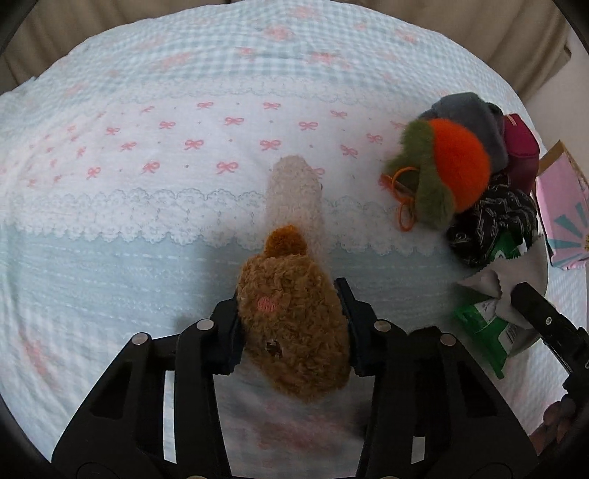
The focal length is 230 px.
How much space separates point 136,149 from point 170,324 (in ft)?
0.470

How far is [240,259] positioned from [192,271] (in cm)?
3.1

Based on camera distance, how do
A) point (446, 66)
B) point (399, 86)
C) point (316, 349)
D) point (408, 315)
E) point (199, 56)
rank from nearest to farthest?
1. point (316, 349)
2. point (408, 315)
3. point (199, 56)
4. point (399, 86)
5. point (446, 66)

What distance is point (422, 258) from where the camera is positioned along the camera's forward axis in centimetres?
14.7

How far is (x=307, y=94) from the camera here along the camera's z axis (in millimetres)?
196

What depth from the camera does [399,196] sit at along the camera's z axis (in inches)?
6.42

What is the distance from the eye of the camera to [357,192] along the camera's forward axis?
0.160 metres

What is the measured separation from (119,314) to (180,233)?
0.230 ft

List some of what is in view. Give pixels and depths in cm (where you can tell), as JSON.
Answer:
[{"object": "cream cuff", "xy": [295, 195]}, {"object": "light blue checked cover", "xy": [147, 258], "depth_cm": 12.1}, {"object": "brown fuzzy plush sock", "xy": [291, 324], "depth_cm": 7.7}]

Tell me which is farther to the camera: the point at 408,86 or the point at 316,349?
the point at 408,86

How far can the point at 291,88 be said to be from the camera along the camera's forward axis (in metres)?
0.197

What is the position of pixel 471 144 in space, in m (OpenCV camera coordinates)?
(0.131, -0.062, 0.123)

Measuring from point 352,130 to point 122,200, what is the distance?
0.199 m

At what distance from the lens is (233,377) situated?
0.102 meters

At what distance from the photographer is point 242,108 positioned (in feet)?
0.585

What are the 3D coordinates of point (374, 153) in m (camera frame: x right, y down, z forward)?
(0.067, -0.063, 0.178)

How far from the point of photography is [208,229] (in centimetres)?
13.5
